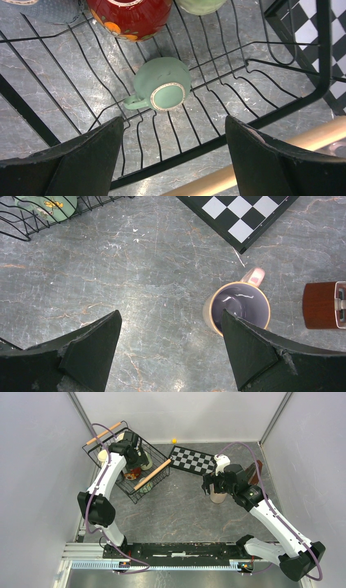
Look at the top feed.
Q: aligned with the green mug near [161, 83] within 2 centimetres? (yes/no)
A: no
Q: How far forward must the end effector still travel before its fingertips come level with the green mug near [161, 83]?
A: 0.086 metres ahead.
